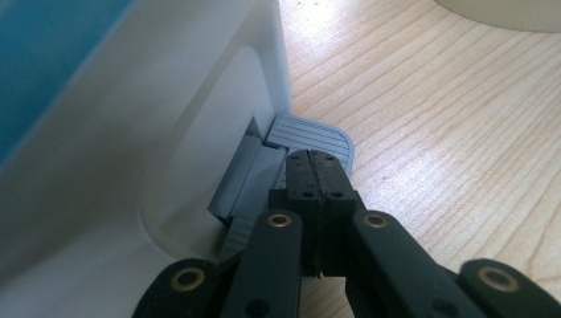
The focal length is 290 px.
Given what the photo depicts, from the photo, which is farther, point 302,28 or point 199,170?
point 302,28

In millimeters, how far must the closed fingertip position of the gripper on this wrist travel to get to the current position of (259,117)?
23

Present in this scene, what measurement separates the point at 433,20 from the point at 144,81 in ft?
0.592

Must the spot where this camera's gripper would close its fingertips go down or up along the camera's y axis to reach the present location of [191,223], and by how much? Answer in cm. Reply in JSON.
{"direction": "down", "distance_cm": 2.4}

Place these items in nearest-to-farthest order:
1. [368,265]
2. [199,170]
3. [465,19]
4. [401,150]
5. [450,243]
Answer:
[368,265], [199,170], [450,243], [401,150], [465,19]

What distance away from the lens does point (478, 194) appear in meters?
0.119

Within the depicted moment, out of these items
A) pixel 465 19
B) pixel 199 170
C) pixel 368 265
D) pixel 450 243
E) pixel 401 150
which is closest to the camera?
pixel 368 265

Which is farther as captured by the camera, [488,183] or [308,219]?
[488,183]

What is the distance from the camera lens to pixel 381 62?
0.532ft

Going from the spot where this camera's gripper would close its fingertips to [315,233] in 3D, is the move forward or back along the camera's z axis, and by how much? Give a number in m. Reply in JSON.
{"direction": "back", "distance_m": 0.030}

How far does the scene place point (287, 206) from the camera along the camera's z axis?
0.077m

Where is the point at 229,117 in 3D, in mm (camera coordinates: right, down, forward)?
(-17, -14, 97)

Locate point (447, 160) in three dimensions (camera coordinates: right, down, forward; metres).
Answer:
(0.075, 0.001, 0.129)

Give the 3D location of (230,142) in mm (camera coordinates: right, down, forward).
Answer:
(-16, -5, 90)

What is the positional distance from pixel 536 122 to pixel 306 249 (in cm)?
12.8

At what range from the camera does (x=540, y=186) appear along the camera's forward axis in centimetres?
11.7

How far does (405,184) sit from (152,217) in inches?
4.05

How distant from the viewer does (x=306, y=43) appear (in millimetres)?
180

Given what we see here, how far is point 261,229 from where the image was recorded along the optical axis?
2.58 inches

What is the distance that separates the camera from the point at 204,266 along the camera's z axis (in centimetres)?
5.9

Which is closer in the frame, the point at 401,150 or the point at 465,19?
the point at 401,150

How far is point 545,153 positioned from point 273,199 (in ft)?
0.406

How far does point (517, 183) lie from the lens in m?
0.119

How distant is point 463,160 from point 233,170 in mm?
101

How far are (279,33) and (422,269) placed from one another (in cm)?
7.8

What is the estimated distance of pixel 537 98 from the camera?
13.6 cm

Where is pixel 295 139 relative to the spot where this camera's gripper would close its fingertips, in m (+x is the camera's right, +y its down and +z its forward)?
(0.002, -0.004, 0.019)
